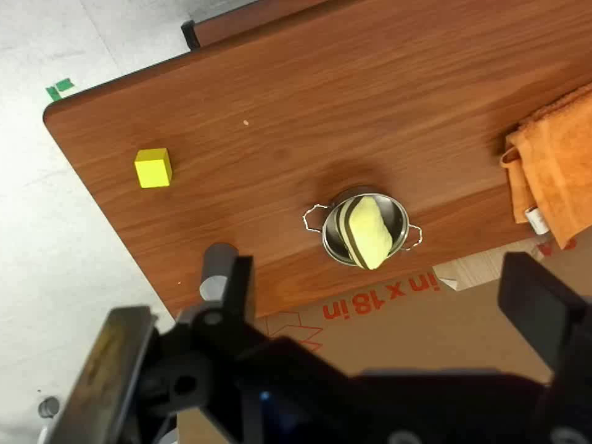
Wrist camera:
Q1. Which is at less depth: the spot at pixel (185,153) or the spot at pixel (11,56)? Answer in a sentence.
A1. Checking the spot at pixel (185,153) against the spot at pixel (11,56), the one with less depth is the spot at pixel (185,153).

Q2. How far from the camera would you say the wooden table at pixel (395,216) is? Answer in a sentence.
A2. The distance from the camera to the wooden table at pixel (395,216) is 52.6 cm.

Q3. Who is nearer to the camera, the spot at pixel (78,185) or the spot at pixel (348,97)? Answer in a sentence.
A3. Between the spot at pixel (348,97) and the spot at pixel (78,185), the nearer to the camera turns out to be the spot at pixel (348,97).

Q4. Is the spot at pixel (359,256) at less than 120 cm from the camera? (yes/no)
A4. yes

Q5. How far from the camera would you say the spot at pixel (167,279) is? Answer in a sentence.
A5. In this image, the depth of the spot at pixel (167,279) is roughly 57.6 cm.

Q6. How much is the distance from the wooden table at pixel (395,216) to the spot at pixel (78,185)? Answer in a sentence.
A6. The Euclidean distance from the wooden table at pixel (395,216) to the spot at pixel (78,185) measures 106.8 cm.

Q7. Need depth of the spot at pixel (246,189) from the camera. Answer in a sentence.
A7. The spot at pixel (246,189) has a depth from the camera of 51.5 cm.

Q8. Determine the distance from the spot at pixel (348,97) to the spot at pixel (185,153). Answer in a sentence.
A8. The distance of the spot at pixel (348,97) from the spot at pixel (185,153) is about 18.2 cm.

